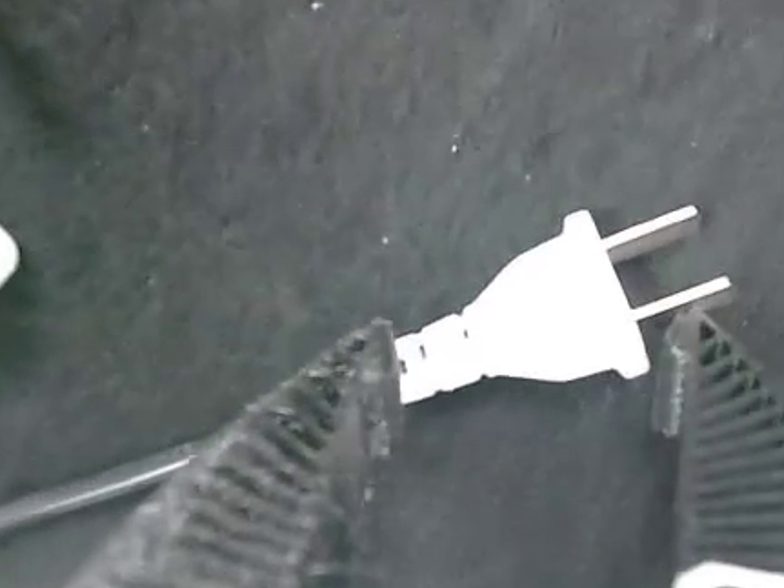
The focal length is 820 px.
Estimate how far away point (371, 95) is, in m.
0.13
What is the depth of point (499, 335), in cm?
13.1
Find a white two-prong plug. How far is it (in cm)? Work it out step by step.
Position in the image: (553, 312)
Edge pixels: (554, 237), (570, 381)
Size in the image = √((570 - 554)² + (381 - 237)²) = 145 px
Real size ≈ 2.3 cm
Distance = focal length × real size / size in the image = 820 × 2.3 / 145 = 13.0 cm
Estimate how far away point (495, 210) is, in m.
0.13
